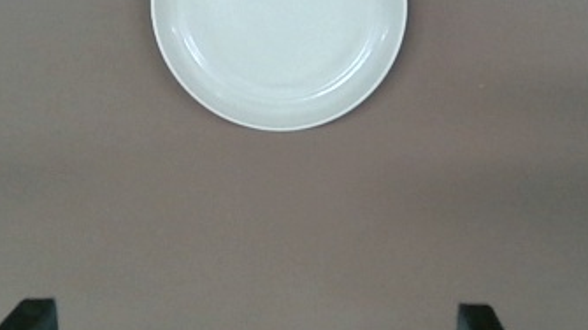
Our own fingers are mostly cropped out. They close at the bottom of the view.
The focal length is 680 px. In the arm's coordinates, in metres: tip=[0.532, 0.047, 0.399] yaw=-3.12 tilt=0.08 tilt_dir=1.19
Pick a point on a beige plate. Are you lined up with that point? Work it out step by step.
Beige plate: pixel (279, 4)
Where the gripper would land: (305, 52)
Gap right in the image ≈ -0.020 m
Gap up in the image ≈ 0.038 m
Image right, in the arm's axes = (cos(yaw), sin(yaw)) = (cos(-3.12), sin(-3.12)) = (-1.000, -0.022)
Image up, in the arm's axes = (-sin(yaw), cos(yaw)) = (0.022, -1.000)
Move = gap right × image right + gap up × image up = -0.020 × (-1.000, -0.022) + 0.038 × (0.022, -1.000) = (0.021, -0.038) m
Target = tip + move = (0.532, 0.047) + (0.021, -0.038) = (0.553, 0.009) m
Distance to move = √(0.021² + (-0.038)²) = 0.043 m
Lined up (within 0.02 m)? 0.043 ≥ 0.02, so no
